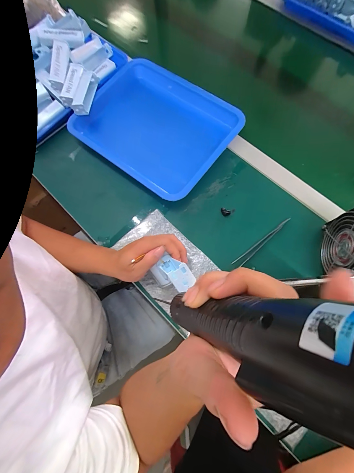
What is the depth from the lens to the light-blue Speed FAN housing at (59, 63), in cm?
49.9
